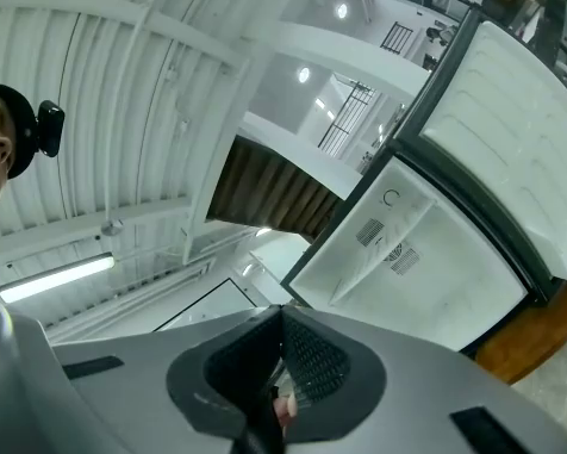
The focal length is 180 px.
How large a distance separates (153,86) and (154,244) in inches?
75.66

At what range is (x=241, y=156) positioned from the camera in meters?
2.086

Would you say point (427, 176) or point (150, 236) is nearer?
point (427, 176)

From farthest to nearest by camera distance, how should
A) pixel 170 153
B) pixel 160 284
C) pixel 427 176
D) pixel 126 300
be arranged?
pixel 160 284 > pixel 126 300 > pixel 170 153 > pixel 427 176

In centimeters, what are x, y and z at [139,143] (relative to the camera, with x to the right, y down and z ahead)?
(-125.2, -71.5, 122.1)

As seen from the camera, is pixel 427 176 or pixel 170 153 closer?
pixel 427 176

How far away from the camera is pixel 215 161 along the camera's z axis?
1781 mm

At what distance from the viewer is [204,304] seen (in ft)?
4.866

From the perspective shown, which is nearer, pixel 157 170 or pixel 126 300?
pixel 157 170

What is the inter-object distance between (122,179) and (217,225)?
4.936 ft

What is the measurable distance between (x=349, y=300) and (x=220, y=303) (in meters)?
1.393

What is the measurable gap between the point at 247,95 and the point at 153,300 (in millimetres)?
3098

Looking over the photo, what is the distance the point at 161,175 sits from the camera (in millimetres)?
1616

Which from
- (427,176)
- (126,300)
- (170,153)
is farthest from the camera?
(126,300)

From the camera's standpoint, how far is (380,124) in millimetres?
4550

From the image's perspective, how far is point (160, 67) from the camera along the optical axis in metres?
0.909

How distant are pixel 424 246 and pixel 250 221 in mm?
2606

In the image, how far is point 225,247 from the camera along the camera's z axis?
10.794ft

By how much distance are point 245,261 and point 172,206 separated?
2.211 meters

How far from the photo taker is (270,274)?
358.2 cm

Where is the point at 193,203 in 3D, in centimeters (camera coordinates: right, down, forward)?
(-107.5, -27.9, 200.1)

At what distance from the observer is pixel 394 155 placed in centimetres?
27.0

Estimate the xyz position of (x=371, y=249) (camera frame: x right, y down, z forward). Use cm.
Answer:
(27.1, 7.2, 52.7)
